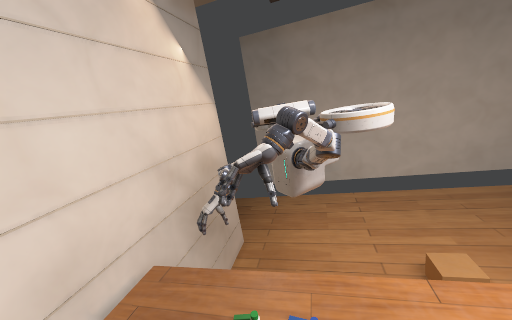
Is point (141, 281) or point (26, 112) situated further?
point (141, 281)

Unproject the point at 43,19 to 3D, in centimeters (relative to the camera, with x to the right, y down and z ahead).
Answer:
(-87.8, -58.0, 90.0)

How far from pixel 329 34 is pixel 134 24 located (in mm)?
3163

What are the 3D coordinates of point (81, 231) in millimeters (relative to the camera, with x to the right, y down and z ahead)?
(-770, 316, 962)

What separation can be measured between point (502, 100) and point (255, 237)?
13.628 feet

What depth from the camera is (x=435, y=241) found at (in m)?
2.239

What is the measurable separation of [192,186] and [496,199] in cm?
369.4

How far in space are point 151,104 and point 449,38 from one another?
418.2 centimetres

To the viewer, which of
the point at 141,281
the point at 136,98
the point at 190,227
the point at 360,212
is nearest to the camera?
the point at 141,281

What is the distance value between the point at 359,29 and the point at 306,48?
833 millimetres

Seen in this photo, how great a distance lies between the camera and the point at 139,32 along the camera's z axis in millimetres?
1406

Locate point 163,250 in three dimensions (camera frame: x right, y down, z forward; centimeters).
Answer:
(-60.5, 59.2, 142.5)

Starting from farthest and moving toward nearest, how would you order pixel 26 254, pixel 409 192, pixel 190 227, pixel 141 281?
pixel 409 192
pixel 190 227
pixel 141 281
pixel 26 254

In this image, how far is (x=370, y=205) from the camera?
3113 millimetres

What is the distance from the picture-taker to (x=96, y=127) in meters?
1.072

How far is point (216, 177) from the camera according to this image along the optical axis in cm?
223.7

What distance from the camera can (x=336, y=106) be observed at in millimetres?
3826

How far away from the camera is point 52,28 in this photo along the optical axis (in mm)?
928

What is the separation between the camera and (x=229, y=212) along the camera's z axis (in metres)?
2.458

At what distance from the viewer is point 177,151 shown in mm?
1664

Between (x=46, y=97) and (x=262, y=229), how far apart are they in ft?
8.537

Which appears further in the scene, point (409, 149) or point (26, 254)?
point (409, 149)

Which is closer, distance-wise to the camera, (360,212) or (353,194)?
(360,212)
